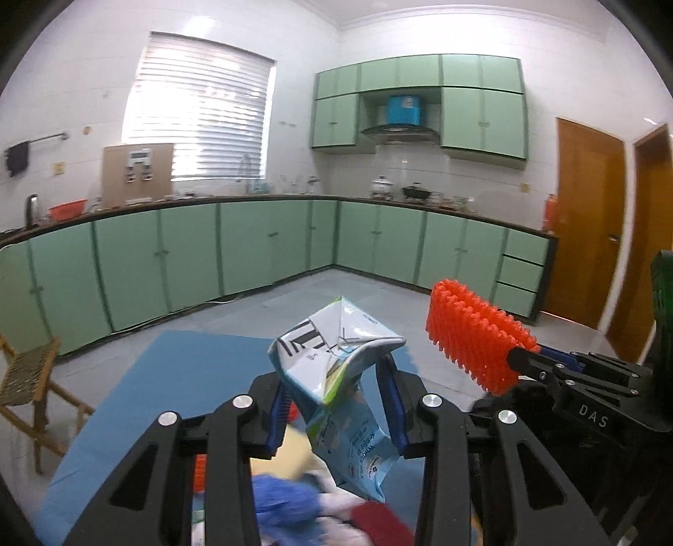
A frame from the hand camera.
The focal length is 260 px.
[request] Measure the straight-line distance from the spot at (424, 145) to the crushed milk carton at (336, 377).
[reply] 2.87 m
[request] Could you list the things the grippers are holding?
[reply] Crumpled blue-and-white package, bumpy red object
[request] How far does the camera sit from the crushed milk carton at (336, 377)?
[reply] 0.08 m
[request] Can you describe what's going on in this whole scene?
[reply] Two black grippers are holding things up in a tiled kitchen with pale green cabinets and a dark countertop. One has a crumpled blue-and-white package and the other a bumpy red object. Below them, a blue mat on the floor has a jumble of colourful items on it.
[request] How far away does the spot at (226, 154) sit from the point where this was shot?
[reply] 1.92 m
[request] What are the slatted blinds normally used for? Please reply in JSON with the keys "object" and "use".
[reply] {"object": "slatted blinds", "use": "controlling light and giving privacy at a window"}
